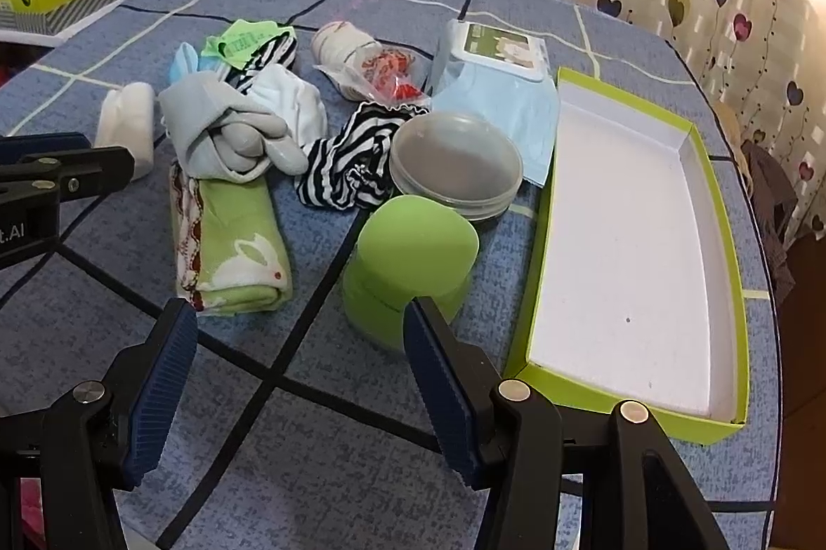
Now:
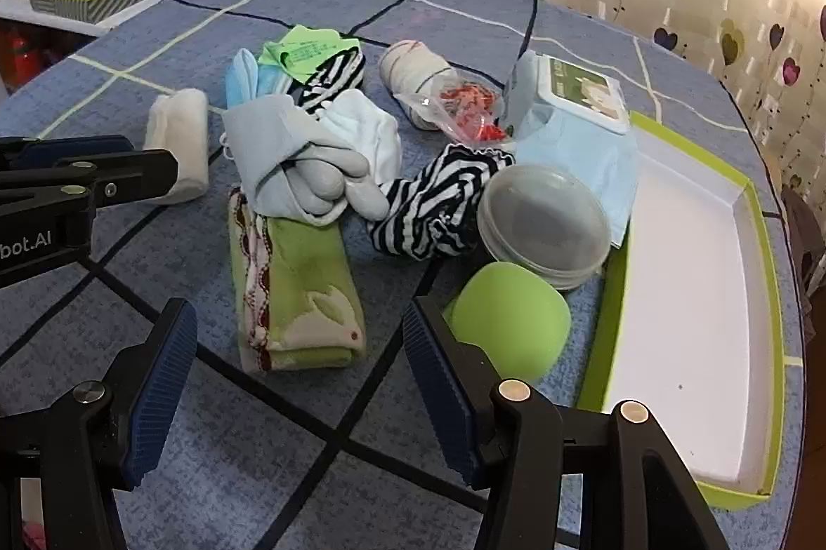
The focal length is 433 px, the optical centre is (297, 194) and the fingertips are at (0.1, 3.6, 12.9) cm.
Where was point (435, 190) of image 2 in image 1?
[352, 145]
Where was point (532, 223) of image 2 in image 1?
[442, 164]
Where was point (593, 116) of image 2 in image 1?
[506, 67]
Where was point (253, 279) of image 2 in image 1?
[186, 231]
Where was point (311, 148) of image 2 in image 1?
[232, 113]
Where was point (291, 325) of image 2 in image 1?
[219, 268]
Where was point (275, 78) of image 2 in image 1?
[214, 67]
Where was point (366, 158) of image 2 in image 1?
[285, 121]
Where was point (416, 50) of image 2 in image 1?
[342, 29]
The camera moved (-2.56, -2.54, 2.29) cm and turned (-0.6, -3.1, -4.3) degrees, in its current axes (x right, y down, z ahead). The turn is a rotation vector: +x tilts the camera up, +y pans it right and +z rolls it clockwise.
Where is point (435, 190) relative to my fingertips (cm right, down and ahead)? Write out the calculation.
Match in image 1: (352, 145)
Lens distortion: too large to triangulate
Depth by eye ≈ 21.6 cm
Right of the camera ≈ 7.2 cm
Down from the camera ≈ -0.2 cm
Offset = (right, down, depth) − fingertips = (7.2, -0.2, 21.6) − (0.1, 3.6, 12.9) = (7.1, -3.8, 8.7) cm
Would the fingertips close on that exact spot? no
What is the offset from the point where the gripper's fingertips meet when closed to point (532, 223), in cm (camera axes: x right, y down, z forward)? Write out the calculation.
Match in image 1: (442, 164)
Lens distortion: too large to triangulate
Depth by eye ≈ 17.9 cm
Right of the camera ≈ 10.9 cm
Down from the camera ≈ 1.3 cm
Offset = (right, down, depth) − fingertips = (10.9, 1.3, 17.9) − (0.1, 3.6, 12.9) = (10.8, -2.3, 5.0) cm
Would the fingertips close on that exact spot? no
